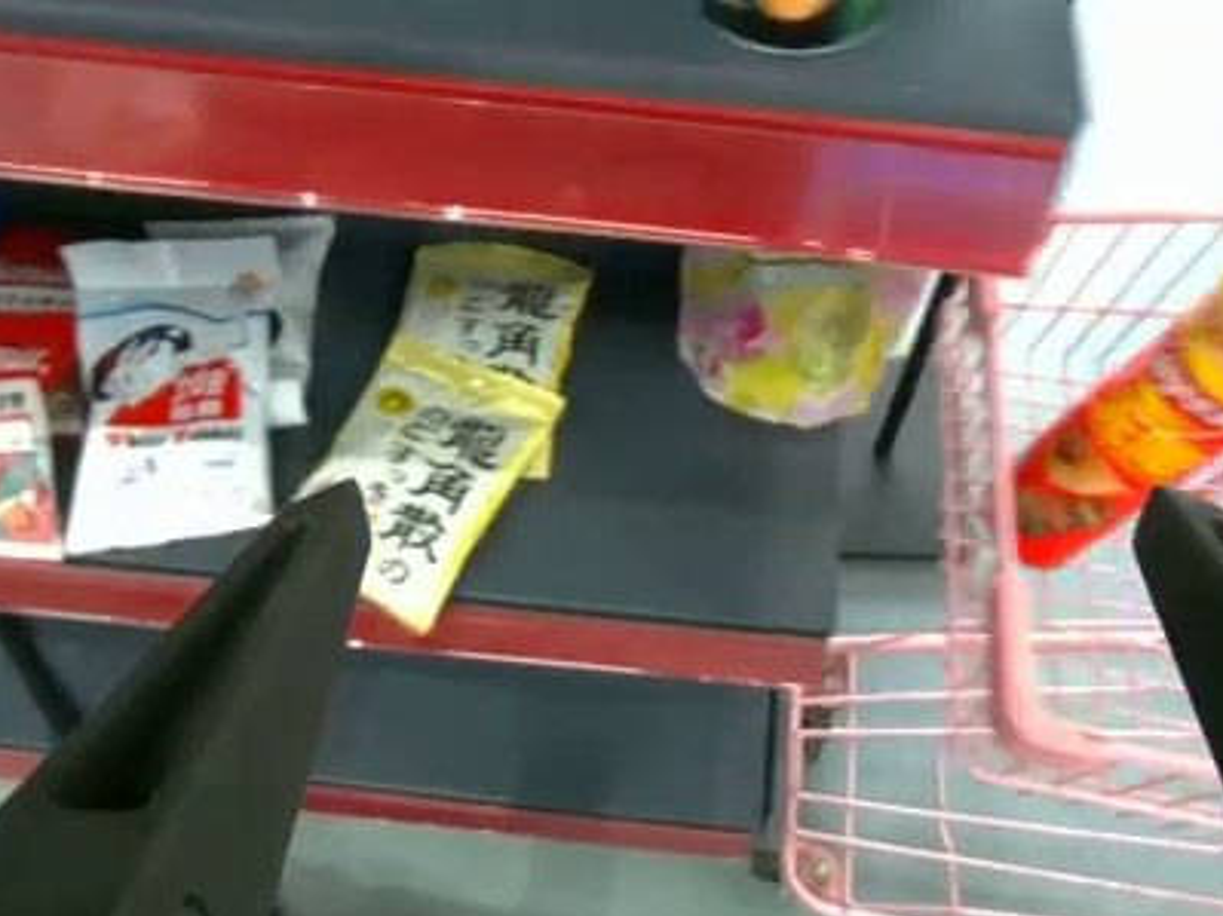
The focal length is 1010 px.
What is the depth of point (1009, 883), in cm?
107.2
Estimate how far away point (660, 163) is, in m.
0.285
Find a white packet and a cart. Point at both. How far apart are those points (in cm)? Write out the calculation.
White packet: at (173, 295), depth ≈ 68.0 cm
Cart: at (1013, 828), depth ≈ 110.0 cm
Difference across the image ≈ 86.1 cm
Depth difference = 110.0 - 68.0 = 42.0 cm
Distance = sqrt(difference across the image^2 + depth difference^2) = sqrt(86.1^2 + 42.0^2) = 95.8 cm
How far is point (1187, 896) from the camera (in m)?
1.077
